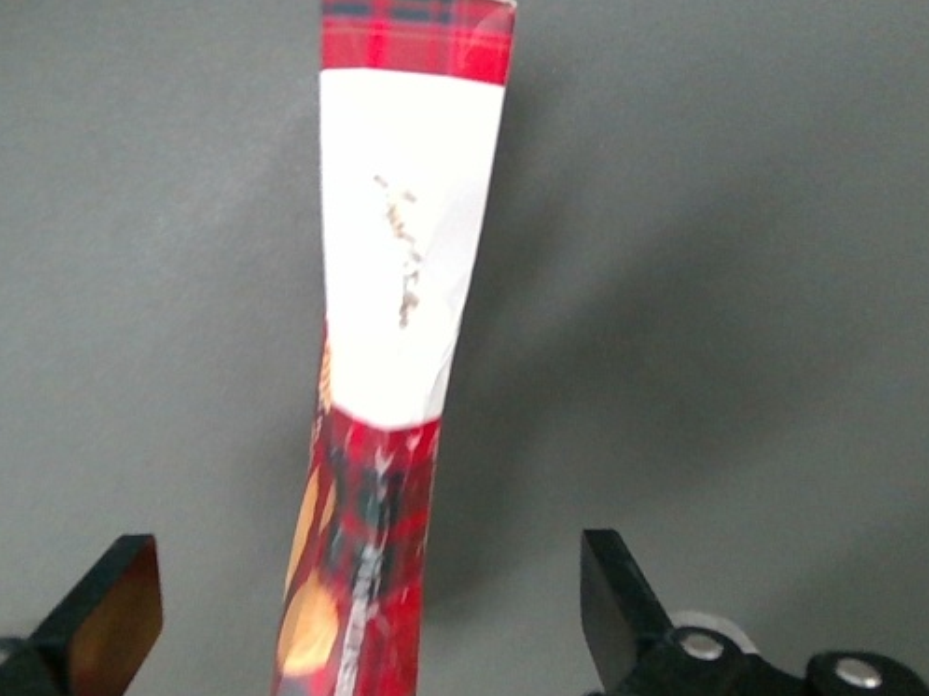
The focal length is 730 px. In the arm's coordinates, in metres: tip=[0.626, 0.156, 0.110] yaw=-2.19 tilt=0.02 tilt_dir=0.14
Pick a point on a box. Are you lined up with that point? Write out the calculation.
Box: at (403, 222)
Where the gripper would land: (364, 538)
Offset right in the image ≈ 0.011 m
Offset up in the image ≈ 0.071 m
Image right, in the arm's axes = (cos(yaw), sin(yaw)) = (cos(-2.19), sin(-2.19)) = (-0.580, -0.814)
Image up, in the arm's axes = (-sin(yaw), cos(yaw)) = (0.814, -0.580)
Move = offset right * image right + offset up * image up = 0.011 * (-0.580, -0.814) + 0.071 * (0.814, -0.580) = (0.051, -0.050) m
New position = tip + move = (0.626, 0.156) + (0.051, -0.050) = (0.677, 0.106) m
Length of the move = sqrt(0.051^2 + (-0.050)^2) = 0.071 m
Lined up (within 0.02 m)? 0.071 >= 0.02, so no
